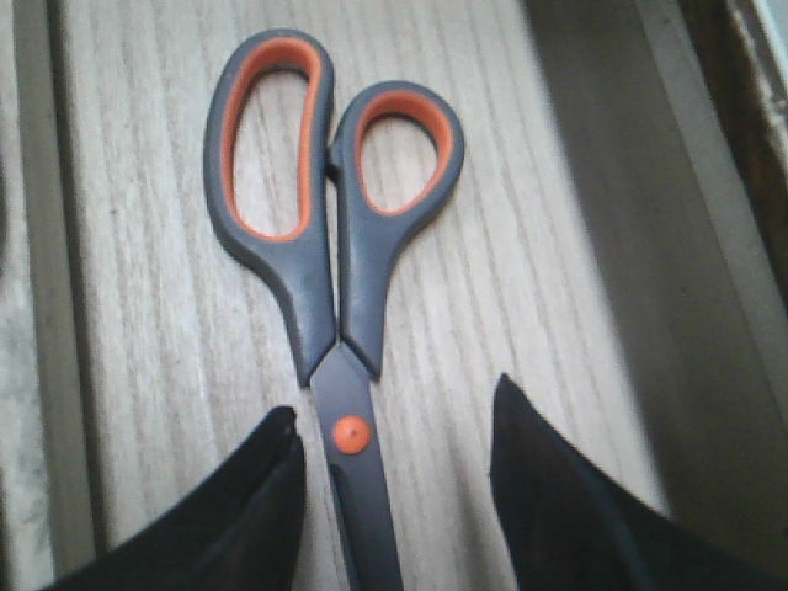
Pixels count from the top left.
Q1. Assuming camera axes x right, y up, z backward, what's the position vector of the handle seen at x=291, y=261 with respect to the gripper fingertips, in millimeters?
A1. (-31, 37, -54)

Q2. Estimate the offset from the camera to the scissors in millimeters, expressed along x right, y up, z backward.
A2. (-15, -20, -170)

